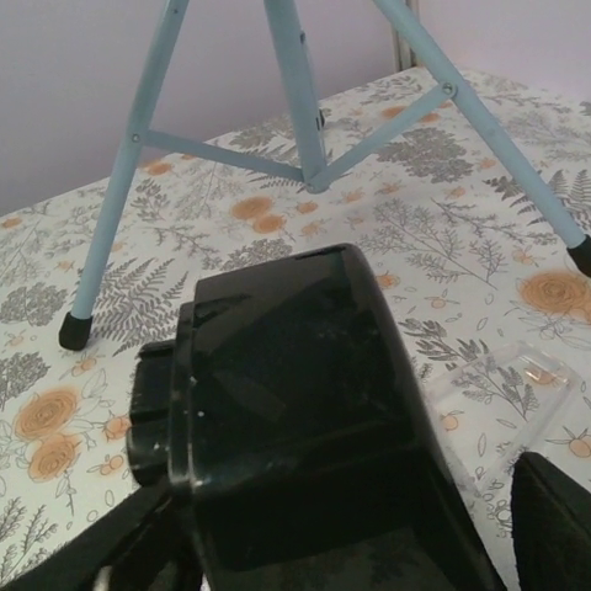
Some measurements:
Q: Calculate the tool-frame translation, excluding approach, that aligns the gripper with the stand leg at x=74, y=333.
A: 8.1 inches to the left; 4.2 inches down
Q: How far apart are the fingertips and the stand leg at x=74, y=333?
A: around 13.3 inches
